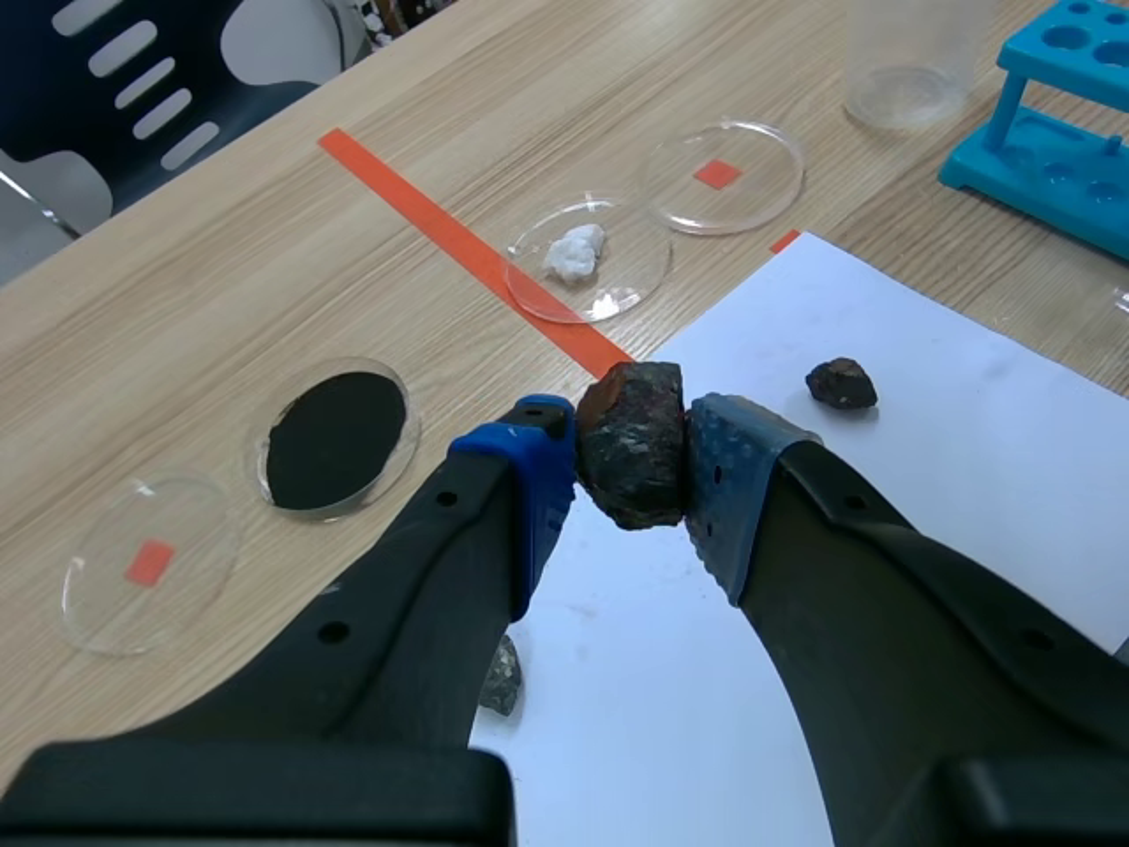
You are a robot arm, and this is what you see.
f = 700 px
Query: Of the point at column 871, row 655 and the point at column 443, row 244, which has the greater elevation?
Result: the point at column 871, row 655
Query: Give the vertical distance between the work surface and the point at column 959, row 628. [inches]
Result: 7.2 in
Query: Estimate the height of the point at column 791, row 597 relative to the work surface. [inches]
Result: 6.0 in
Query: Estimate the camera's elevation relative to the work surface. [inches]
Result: 10.4 in
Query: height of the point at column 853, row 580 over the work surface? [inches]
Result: 6.7 in
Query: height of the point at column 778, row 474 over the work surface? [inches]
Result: 6.4 in
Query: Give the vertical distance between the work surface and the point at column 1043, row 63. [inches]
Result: 2.6 in
